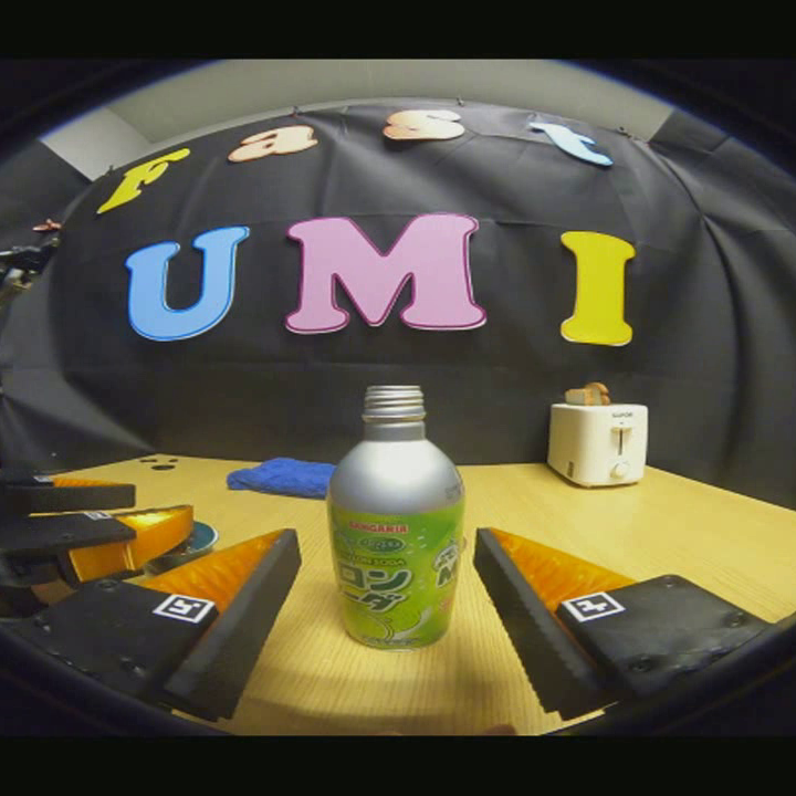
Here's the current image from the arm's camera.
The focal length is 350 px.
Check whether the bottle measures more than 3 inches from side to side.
No.
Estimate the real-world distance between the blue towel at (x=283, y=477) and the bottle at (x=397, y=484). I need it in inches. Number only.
18.2
